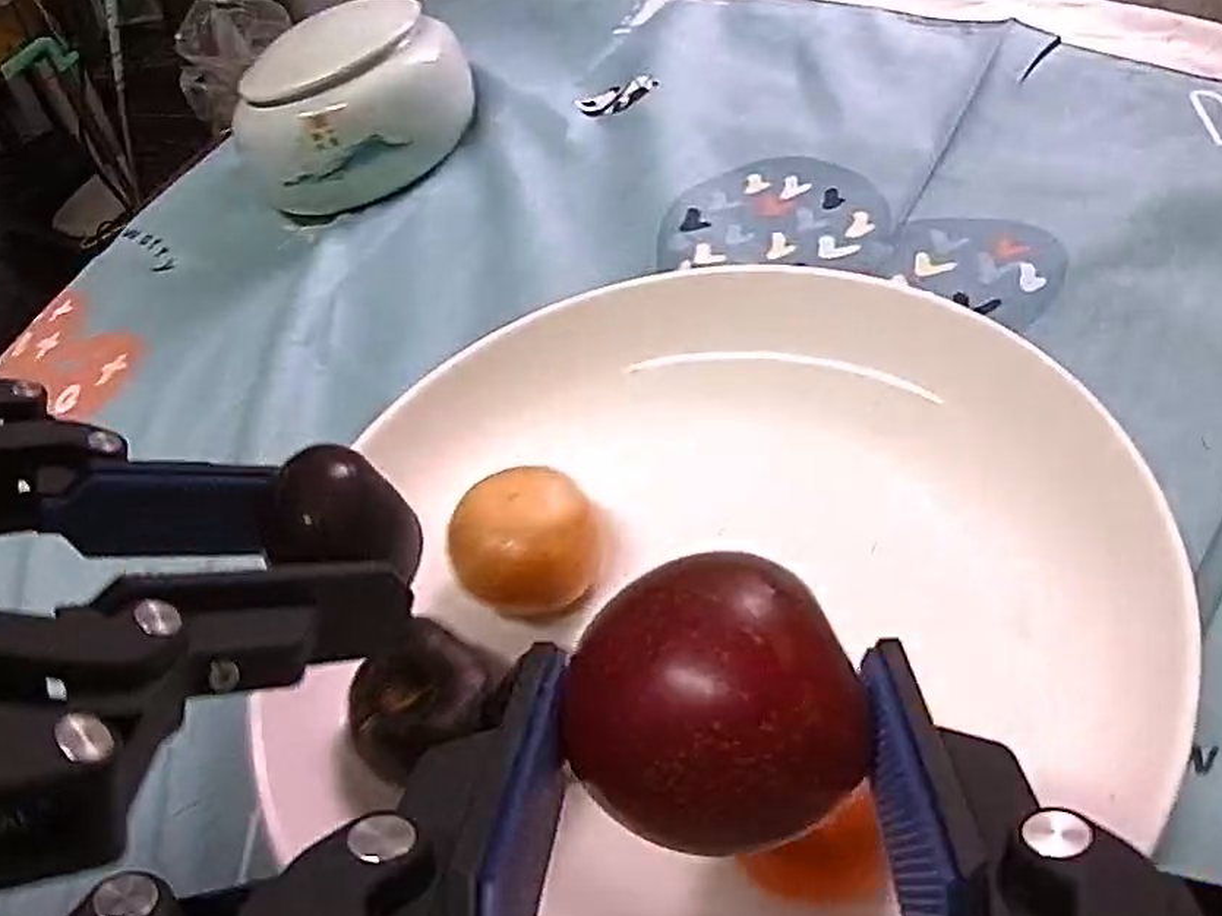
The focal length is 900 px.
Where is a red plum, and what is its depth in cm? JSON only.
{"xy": [714, 722], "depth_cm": 9.9}
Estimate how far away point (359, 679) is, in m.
0.224
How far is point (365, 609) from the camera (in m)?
0.138
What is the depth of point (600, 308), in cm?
30.5
